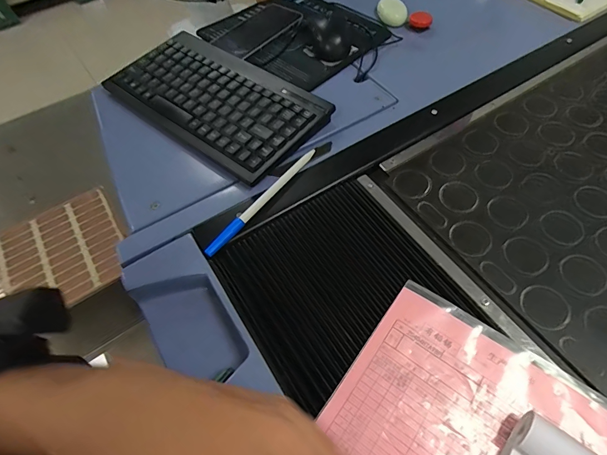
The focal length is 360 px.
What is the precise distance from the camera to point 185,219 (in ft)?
1.278

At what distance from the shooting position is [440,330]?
0.967ft

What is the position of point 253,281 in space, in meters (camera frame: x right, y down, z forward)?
(-0.046, 0.052, 0.352)

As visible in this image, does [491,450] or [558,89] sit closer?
[491,450]

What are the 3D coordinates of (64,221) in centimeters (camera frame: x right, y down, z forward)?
(-48.0, -1.3, 77.6)

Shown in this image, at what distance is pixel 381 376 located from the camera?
0.281 meters

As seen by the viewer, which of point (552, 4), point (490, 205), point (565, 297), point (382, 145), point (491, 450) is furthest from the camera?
point (552, 4)

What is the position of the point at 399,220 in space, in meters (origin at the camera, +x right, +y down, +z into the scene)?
(0.102, -0.007, 0.372)

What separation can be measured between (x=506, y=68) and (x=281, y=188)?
0.378 m

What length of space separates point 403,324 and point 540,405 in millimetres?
114

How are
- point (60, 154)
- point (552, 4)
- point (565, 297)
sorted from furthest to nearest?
point (60, 154) > point (552, 4) > point (565, 297)

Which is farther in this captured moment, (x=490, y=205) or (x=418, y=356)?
(x=490, y=205)

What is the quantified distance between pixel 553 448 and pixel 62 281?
776mm

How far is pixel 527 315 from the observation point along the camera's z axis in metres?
0.302

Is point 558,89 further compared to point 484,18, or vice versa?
point 484,18

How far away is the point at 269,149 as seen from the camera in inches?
16.13

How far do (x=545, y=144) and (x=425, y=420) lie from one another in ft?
1.145

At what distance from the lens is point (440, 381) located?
27.5cm

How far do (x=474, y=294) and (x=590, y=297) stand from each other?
0.342 feet

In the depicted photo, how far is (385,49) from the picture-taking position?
549 millimetres

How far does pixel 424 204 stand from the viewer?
14.91 inches

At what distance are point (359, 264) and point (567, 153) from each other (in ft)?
0.943

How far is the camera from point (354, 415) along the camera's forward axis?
0.270 meters
